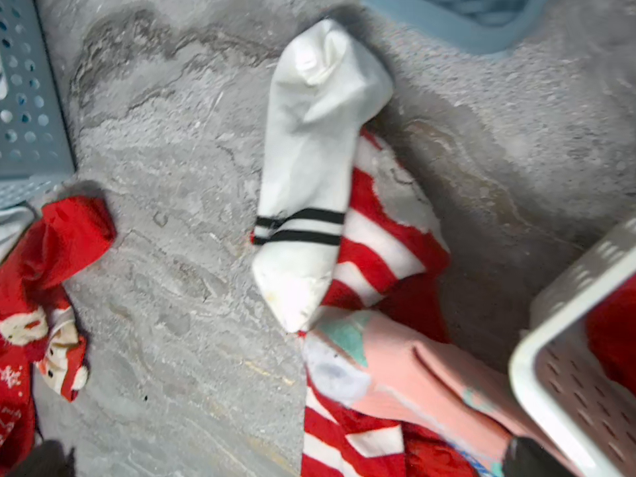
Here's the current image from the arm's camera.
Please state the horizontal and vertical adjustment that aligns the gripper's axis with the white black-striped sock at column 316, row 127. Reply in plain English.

Go 0.4 in to the right and 0.7 in up.

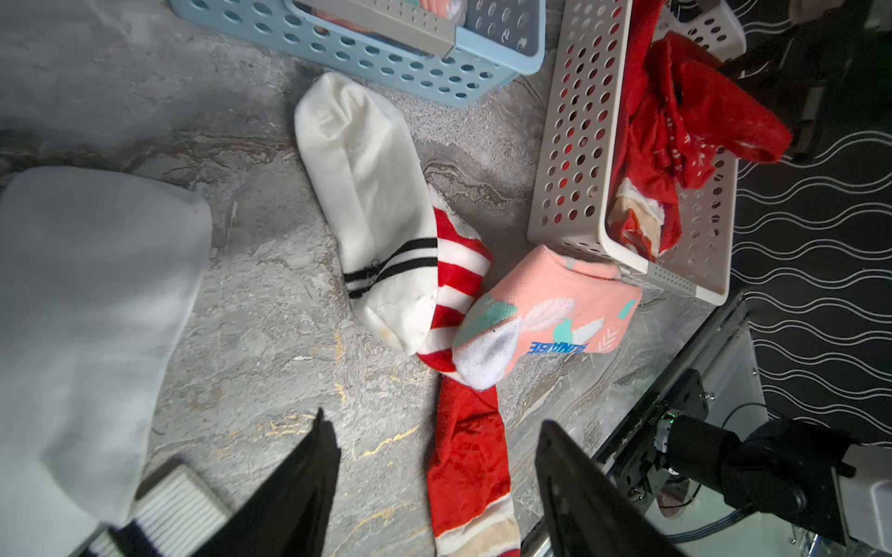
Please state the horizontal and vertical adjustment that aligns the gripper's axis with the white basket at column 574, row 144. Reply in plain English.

Go 4.5 in to the right and 2.1 in up.

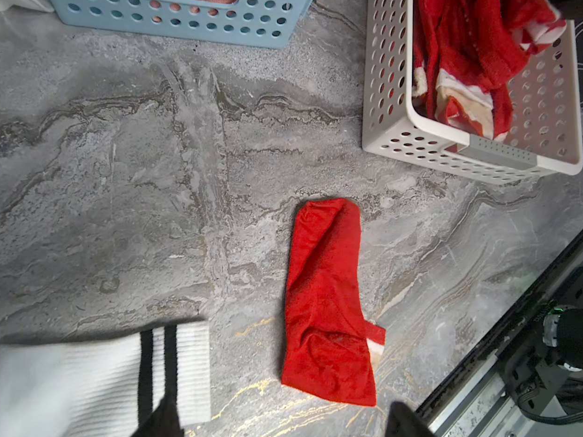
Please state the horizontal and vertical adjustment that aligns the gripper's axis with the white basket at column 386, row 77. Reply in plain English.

Go 3.7 in to the right and 3.5 in up.

